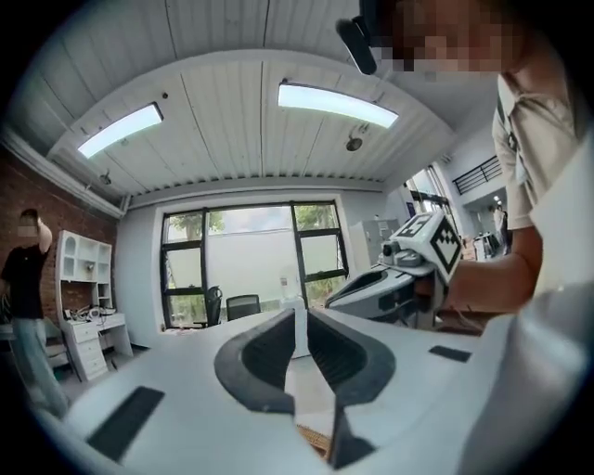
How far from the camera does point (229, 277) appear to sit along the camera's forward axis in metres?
2.223

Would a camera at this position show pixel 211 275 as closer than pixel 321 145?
No

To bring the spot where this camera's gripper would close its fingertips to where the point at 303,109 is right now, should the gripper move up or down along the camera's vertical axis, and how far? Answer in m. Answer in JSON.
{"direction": "up", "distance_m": 1.215}

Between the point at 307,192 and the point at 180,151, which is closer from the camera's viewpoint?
the point at 180,151

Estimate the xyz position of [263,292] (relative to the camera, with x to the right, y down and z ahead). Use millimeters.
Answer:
(-622, 928, 2283)

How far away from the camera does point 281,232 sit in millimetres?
2597

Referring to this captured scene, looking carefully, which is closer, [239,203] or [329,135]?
[329,135]

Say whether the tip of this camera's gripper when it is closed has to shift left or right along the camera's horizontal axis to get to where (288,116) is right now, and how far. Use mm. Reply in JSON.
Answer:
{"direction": "left", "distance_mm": 134}

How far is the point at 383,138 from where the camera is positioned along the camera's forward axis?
1.655 metres

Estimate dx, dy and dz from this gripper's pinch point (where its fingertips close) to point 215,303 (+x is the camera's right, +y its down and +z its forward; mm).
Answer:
(-1013, 731, 1346)

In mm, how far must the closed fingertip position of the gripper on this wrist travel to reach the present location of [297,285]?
1928

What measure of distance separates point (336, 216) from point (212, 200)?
240.5 cm

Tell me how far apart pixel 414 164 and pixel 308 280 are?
2.993 meters

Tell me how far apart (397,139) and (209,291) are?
11.114 ft

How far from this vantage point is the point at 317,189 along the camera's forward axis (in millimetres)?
2581

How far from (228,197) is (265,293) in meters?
1.781

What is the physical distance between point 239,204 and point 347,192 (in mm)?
2164

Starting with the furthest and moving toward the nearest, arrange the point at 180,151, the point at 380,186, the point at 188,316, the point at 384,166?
1. the point at 380,186
2. the point at 384,166
3. the point at 188,316
4. the point at 180,151

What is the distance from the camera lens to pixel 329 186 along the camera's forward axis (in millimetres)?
2543

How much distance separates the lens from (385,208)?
290.5 centimetres

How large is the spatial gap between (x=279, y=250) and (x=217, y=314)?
1.436 metres

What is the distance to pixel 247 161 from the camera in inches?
74.24

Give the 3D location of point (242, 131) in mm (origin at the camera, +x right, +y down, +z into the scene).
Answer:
(-672, -1280, 1359)

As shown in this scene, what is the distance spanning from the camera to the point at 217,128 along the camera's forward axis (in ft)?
4.020

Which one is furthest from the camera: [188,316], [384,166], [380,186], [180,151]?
[380,186]

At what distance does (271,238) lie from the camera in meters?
2.529

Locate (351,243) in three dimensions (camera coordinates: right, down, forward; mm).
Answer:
(943, 86, 2460)
